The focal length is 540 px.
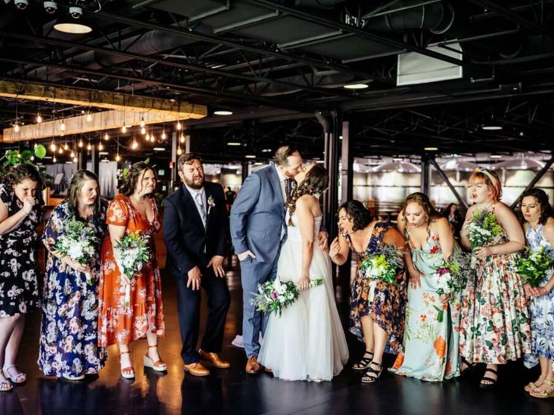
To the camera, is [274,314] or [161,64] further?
[161,64]

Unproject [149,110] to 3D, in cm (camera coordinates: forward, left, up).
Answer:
(1229, 289, 220)

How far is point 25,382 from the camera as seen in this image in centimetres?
397

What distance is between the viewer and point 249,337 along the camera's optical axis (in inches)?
172

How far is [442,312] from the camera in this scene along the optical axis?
4106 mm

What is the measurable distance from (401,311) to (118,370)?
2279mm

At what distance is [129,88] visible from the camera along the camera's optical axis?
38.7 feet

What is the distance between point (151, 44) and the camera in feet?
23.9

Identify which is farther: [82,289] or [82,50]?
[82,50]

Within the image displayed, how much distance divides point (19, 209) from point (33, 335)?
6.76 ft

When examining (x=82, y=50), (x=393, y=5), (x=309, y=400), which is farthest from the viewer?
(x=82, y=50)

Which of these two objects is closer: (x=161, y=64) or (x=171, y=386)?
(x=171, y=386)

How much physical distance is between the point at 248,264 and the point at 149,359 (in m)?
1.11

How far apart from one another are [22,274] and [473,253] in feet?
10.7

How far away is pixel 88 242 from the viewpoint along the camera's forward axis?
3744mm

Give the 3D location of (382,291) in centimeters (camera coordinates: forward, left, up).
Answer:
(412, -81, -65)

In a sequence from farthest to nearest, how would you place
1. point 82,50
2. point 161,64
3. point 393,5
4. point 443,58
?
point 161,64, point 82,50, point 443,58, point 393,5

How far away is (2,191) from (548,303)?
13.0 feet

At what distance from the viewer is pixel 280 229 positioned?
427cm

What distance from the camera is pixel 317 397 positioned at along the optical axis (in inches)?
149

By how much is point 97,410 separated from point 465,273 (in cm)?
275

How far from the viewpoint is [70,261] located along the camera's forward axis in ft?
12.4

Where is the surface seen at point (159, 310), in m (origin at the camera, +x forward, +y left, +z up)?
(4.22, 0.91, -0.80)
